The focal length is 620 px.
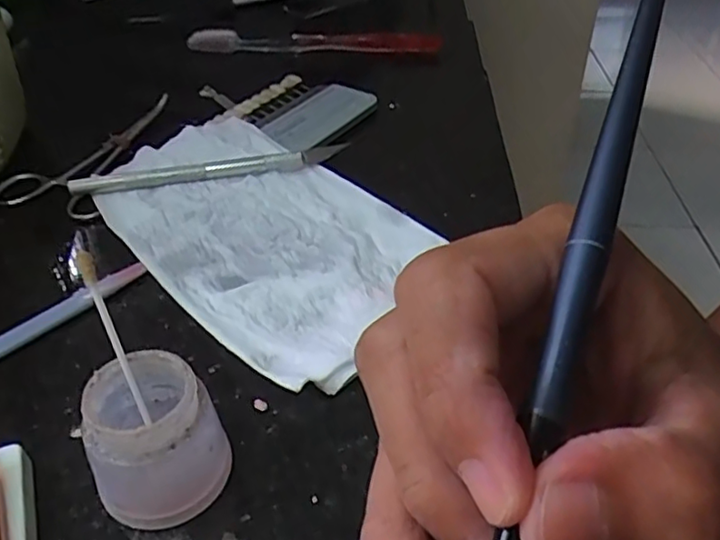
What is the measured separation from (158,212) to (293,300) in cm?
9.0

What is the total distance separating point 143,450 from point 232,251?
12.6cm

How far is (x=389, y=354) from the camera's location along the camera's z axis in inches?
4.90

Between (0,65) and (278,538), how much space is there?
30.2 cm

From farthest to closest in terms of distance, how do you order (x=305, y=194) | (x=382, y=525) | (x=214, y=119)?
(x=214, y=119) → (x=305, y=194) → (x=382, y=525)

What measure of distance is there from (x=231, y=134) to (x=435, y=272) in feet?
0.826

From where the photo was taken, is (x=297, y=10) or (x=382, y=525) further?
(x=297, y=10)

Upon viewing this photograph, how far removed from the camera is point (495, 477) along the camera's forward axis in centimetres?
10.1

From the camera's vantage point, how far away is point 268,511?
18.7 cm

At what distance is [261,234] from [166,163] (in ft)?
0.227

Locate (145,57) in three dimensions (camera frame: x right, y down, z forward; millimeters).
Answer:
(-231, -228, 668)

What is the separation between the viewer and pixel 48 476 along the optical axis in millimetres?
197

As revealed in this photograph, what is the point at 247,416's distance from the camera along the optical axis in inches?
8.43

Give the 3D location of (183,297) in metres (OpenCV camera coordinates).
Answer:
(-0.073, 0.011, 0.256)

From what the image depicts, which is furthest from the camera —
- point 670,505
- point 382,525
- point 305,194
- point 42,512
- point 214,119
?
point 214,119

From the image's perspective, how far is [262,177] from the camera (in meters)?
0.316

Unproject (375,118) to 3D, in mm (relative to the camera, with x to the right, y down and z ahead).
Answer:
(10, -93, 384)

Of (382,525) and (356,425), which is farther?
(356,425)

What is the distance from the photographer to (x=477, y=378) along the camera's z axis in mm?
105

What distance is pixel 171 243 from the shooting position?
282 mm

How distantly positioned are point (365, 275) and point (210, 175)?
0.343 feet

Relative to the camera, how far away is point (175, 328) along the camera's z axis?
0.813 feet

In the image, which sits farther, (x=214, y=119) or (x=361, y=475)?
(x=214, y=119)
